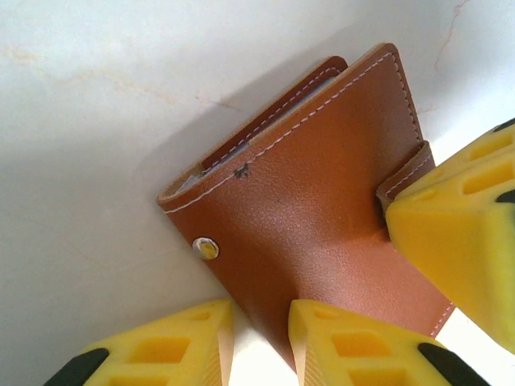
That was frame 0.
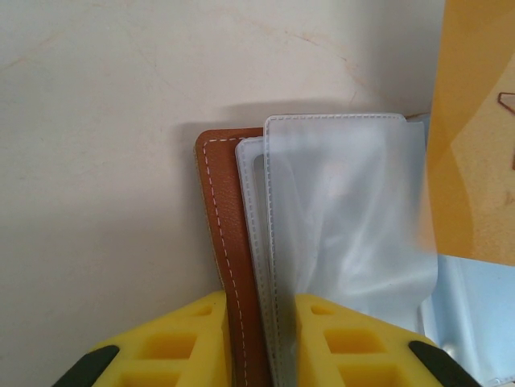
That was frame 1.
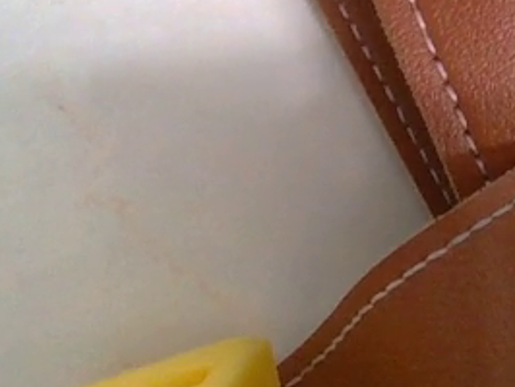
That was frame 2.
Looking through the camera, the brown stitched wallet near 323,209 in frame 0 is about 9 cm away.
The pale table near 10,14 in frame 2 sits 9 cm from the camera.
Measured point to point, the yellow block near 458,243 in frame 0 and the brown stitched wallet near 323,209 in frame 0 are 3 cm apart.
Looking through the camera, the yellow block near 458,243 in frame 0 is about 7 cm away.
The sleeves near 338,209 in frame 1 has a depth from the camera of 10 cm.
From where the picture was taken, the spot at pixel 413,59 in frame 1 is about 13 cm away.
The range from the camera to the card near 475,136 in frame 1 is 9 cm.
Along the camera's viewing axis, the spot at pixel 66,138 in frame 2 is 10 cm out.
